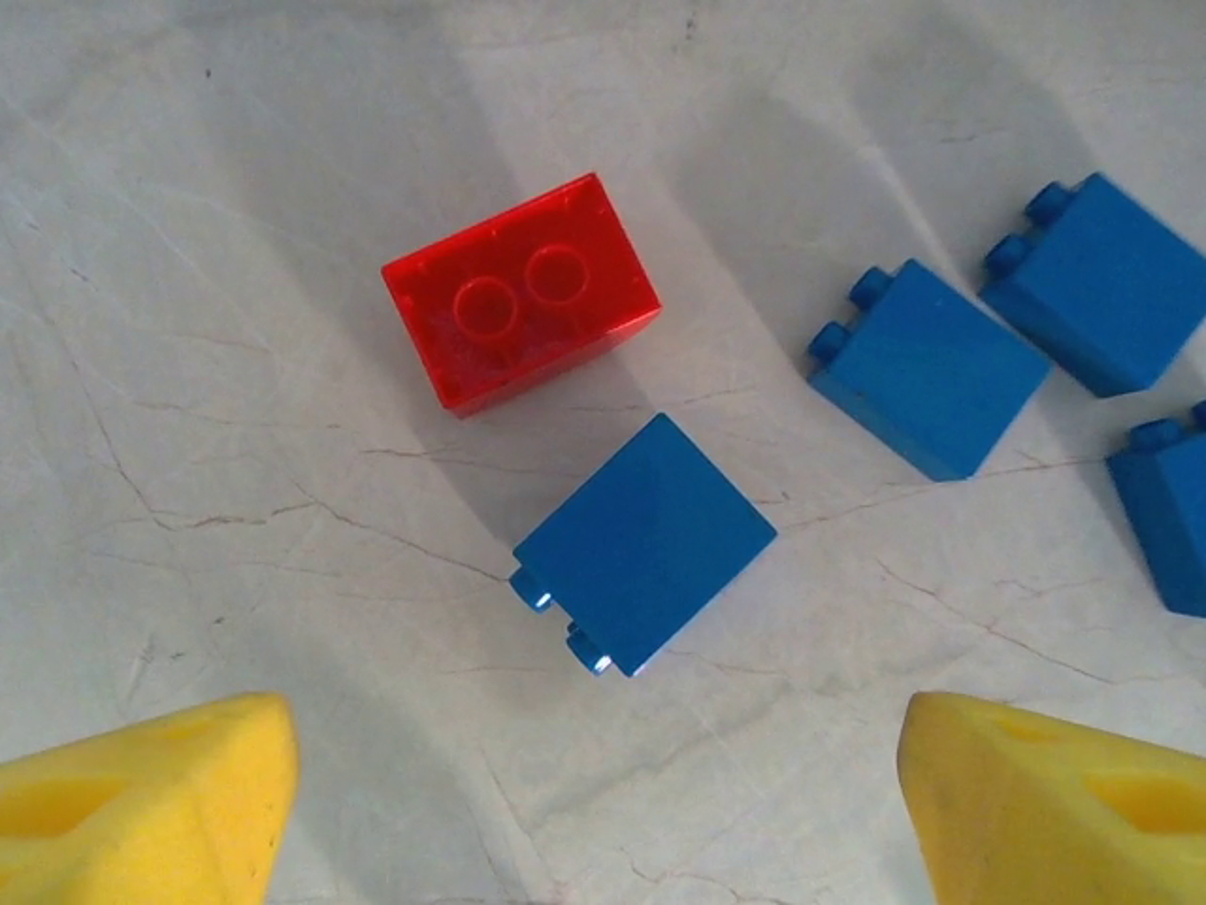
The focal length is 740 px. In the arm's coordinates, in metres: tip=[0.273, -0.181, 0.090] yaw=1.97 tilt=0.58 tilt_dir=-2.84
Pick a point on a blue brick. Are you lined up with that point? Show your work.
Blue brick: pixel (634, 555)
Where the gripper would land: (580, 674)
Offset right in the image ≈ 0.009 m
Offset up in the image ≈ 0.022 m
Image right, in the arm's axes = (cos(yaw), sin(yaw)) = (cos(1.97), sin(1.97)) = (-0.389, 0.921)
Image up, in the arm's axes = (-sin(yaw), cos(yaw)) = (-0.921, -0.389)
Move = offset right * image right + offset up * image up = 0.009 * (-0.389, 0.921) + 0.022 * (-0.921, -0.389) = (-0.024, 0.000) m
Target = tip + move = (0.273, -0.181) + (-0.024, 0.000) = (0.249, -0.181) m
Distance to move = sqrt((-0.024)^2 + 0.000^2) = 0.024 m
Lined up (within 0.02 m)? 0.024 >= 0.02, so no
